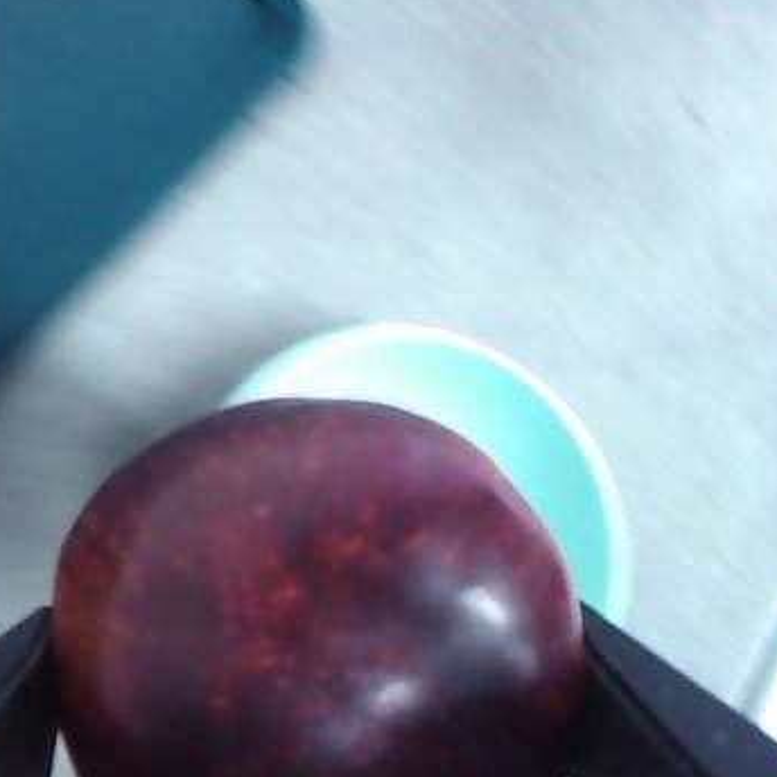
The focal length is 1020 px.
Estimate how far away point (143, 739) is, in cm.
10.1
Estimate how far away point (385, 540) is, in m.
0.103
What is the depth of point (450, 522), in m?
0.106
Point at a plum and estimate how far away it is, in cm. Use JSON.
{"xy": [319, 667], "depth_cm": 9.8}
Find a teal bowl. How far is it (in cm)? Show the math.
Position in the image: (579, 464)
Endpoints: (298, 344), (625, 523)
Apparent size = √((625 - 298)² + (523 - 344)²) = 373 px
Physical size ≈ 10.6 cm
Distance from the camera = focal length × physical size / apparent size = 1020 × 10.6 / 373 = 29.0 cm
